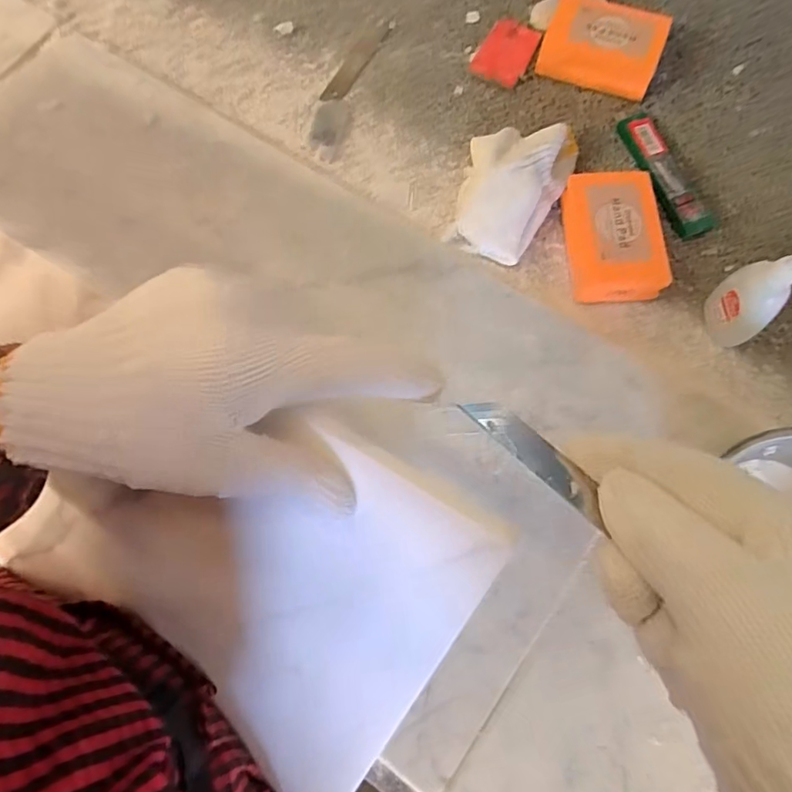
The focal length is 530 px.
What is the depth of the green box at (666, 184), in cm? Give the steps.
Opposite edges: (628, 117), (703, 235)
Actual span ≈ 11.1 cm
Span in pixels = √((703 - 628)² + (235 - 117)²) = 140 px
Depth = focal length · actual span / span in pixels = 530 · 11.1 / 140 = 42.0 cm
